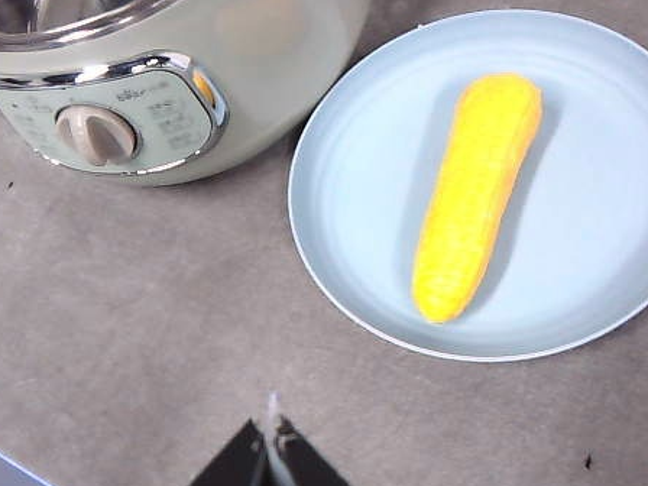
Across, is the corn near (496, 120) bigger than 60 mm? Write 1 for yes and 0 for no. 0
